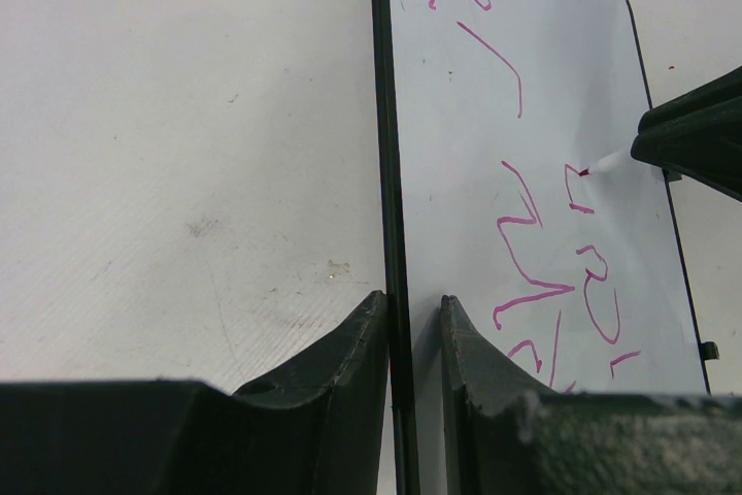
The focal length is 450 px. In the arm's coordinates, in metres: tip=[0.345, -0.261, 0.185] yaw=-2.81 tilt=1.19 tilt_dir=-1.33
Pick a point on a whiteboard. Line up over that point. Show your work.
Whiteboard: at (542, 241)
Spot straight below the gripper: (413, 303)
Offset right in the image ≈ 0.064 m
Offset up in the image ≈ 0.036 m
Image right, in the arm's axes = (cos(yaw), sin(yaw)) = (cos(-2.81), sin(-2.81)) = (-0.946, -0.326)
Image up, in the arm's axes = (-sin(yaw), cos(yaw)) = (0.326, -0.946)
Move = offset right * image right + offset up * image up = 0.064 * (-0.946, -0.326) + 0.036 * (0.326, -0.946) = (-0.049, -0.055) m
New position = tip + move = (0.345, -0.261) + (-0.049, -0.055) = (0.296, -0.316) m
Distance to move = sqrt((-0.049)^2 + (-0.055)^2) = 0.074 m
Lined up already (within 0.02 m)? 0.074 >= 0.02, so no
